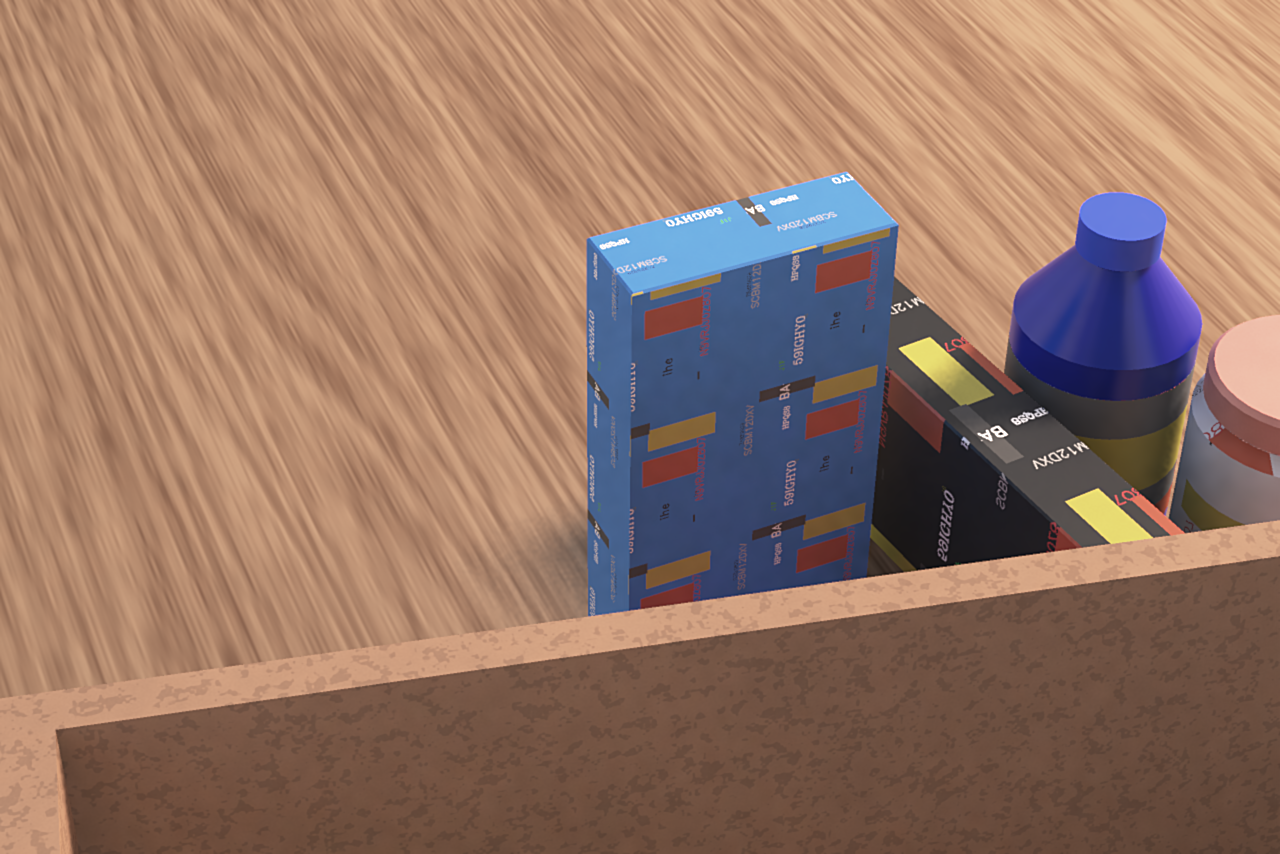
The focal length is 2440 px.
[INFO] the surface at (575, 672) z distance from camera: 632 millimetres
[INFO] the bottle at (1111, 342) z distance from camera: 848 millimetres
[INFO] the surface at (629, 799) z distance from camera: 667 millimetres
